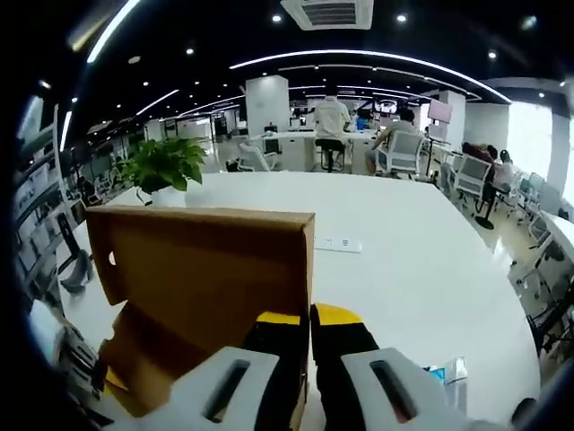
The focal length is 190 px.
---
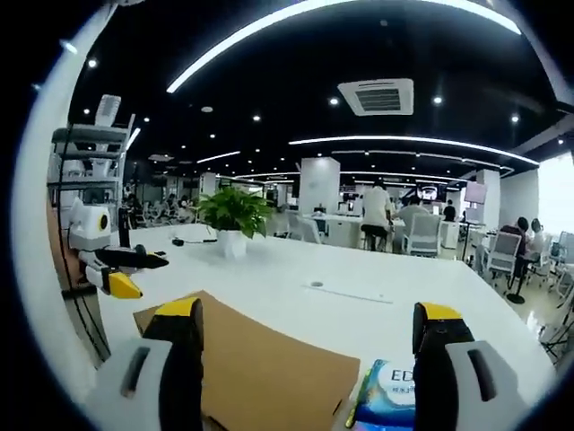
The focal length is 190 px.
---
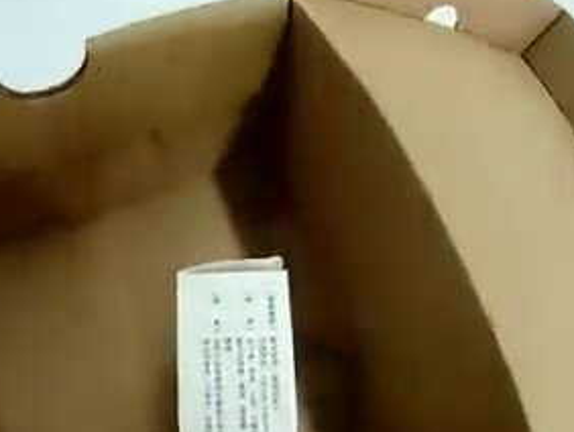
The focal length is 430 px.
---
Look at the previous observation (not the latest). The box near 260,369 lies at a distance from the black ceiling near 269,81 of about 10 ft.
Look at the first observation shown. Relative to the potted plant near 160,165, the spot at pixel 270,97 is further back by 13 ft.
